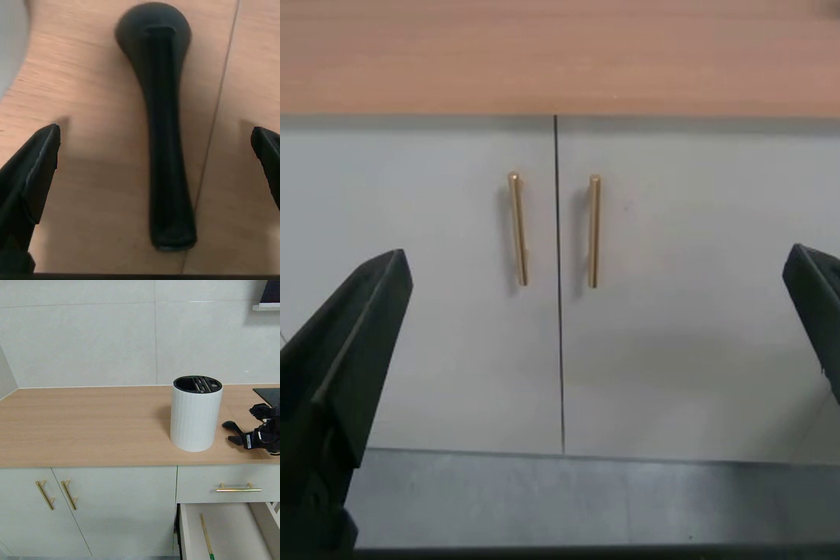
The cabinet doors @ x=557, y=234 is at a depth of 59.2 cm.
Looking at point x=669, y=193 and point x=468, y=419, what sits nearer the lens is point x=669, y=193.
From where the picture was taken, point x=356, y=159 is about 52.7 cm away.
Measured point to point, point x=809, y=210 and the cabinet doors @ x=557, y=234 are 28.1 cm apart.
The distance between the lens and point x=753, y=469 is 103.2 cm.
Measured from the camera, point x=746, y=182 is 52.9 cm away.
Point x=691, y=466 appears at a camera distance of 104.2 cm.
